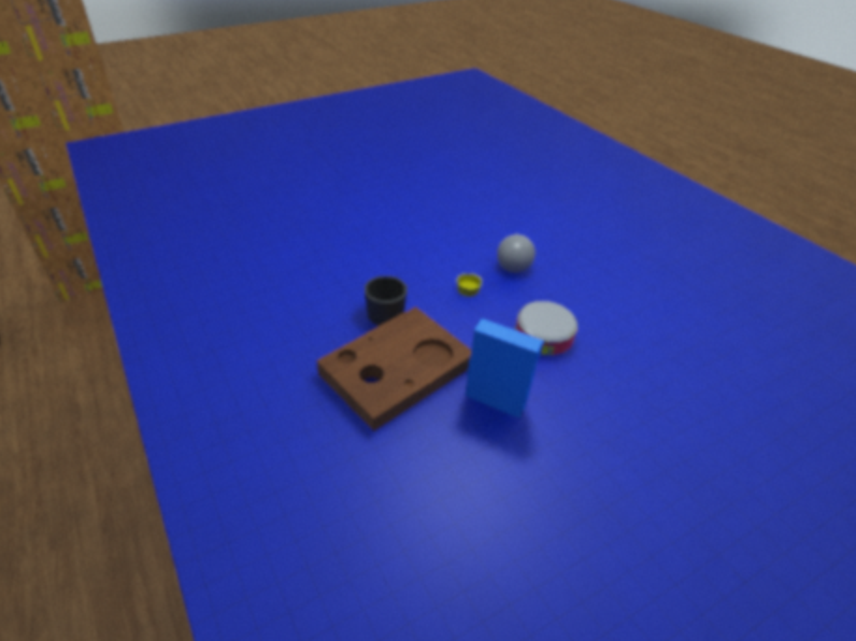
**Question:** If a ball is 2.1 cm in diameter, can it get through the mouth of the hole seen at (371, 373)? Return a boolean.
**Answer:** true

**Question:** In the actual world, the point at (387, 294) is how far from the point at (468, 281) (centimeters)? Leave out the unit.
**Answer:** 14.2

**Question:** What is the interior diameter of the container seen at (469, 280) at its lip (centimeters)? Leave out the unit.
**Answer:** 3.7

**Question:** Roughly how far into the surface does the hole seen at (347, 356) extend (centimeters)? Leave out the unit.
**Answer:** 1.1

